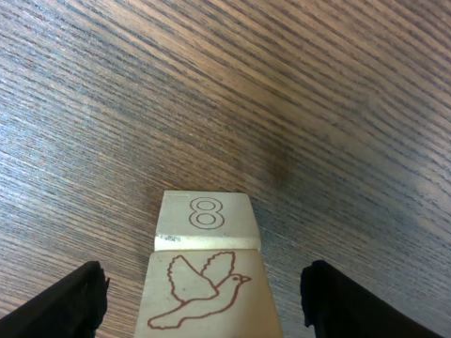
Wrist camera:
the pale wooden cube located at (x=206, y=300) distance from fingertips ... 0.025 m
